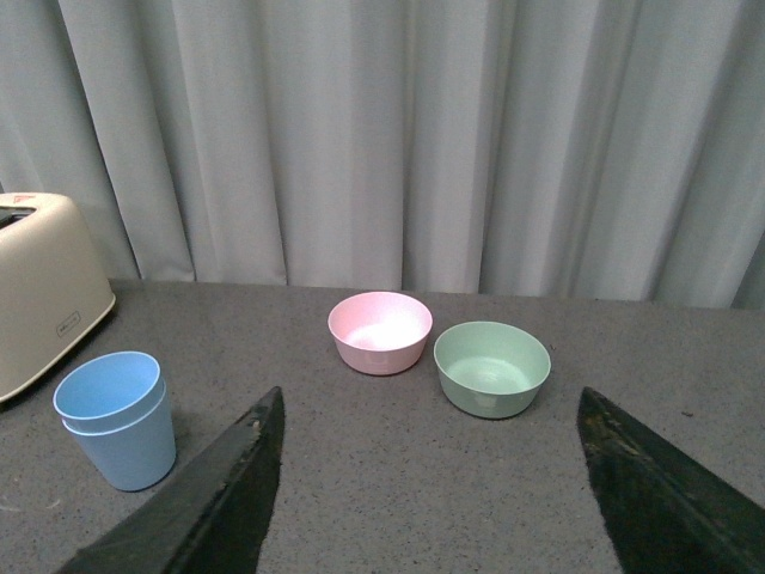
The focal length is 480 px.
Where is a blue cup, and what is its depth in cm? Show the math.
Position in the image: (123, 388)
Opposite edges: (93, 360), (155, 483)
Span in pixels = √((155 − 93)² + (483 − 360)²) = 138 px
Actual span ≈ 11.8 cm
Depth = focal length × actual span / span in pixels = 480 × 11.8 / 138 = 41.0 cm
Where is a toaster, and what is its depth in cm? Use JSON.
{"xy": [56, 295], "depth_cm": 53.7}
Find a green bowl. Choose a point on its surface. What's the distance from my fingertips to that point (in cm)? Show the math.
Where the fingertips would meet: pixel (420, 399), depth ≈ 10.0 cm
Green bowl: pixel (493, 364), depth ≈ 54.5 cm
Ahead = object depth − fingertip depth = 54.5 − 10.0 = 44.5 cm
Right of the fingertips ≈ 11.8 cm
Down from the fingertips ≈ 5.9 cm
Total distance = √(ahead² + right² + down²) = √(44.5² + 11.8² + 5.9²) = 46.4 cm
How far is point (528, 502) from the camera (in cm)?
39.7
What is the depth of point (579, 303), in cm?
67.6
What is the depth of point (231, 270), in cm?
70.9
